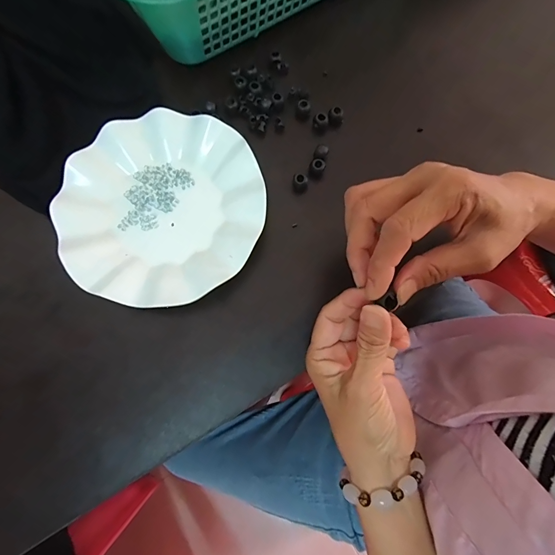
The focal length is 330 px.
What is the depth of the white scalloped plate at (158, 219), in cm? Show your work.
Endpoints: (49, 207), (267, 207)
True size ≈ 20.5 cm
Size in pixels = 267 − 49 = 218 px
Depth = focal length × true size / size in pixels = 330 × 20.5 / 218 = 31.0 cm
